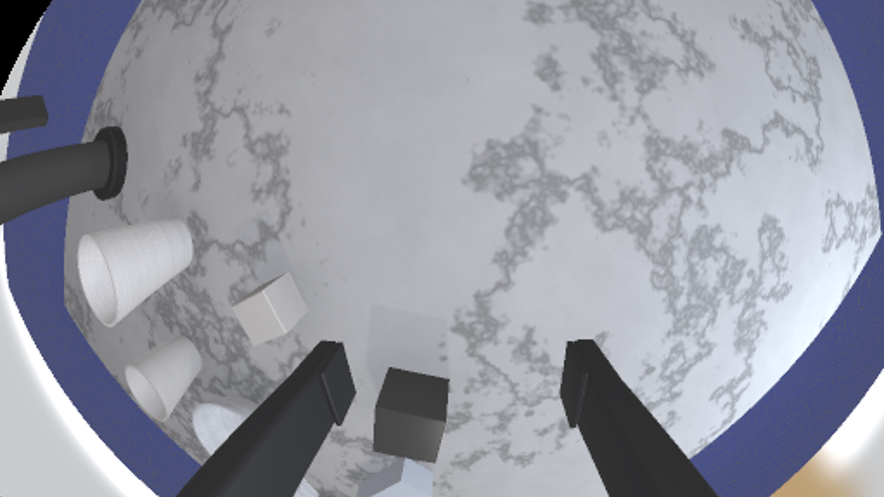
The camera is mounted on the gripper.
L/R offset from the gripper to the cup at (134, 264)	Left by 270mm
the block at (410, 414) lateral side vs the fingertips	Left
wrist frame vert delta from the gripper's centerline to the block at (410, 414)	Down by 116mm
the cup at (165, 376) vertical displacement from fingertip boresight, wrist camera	Down by 97mm
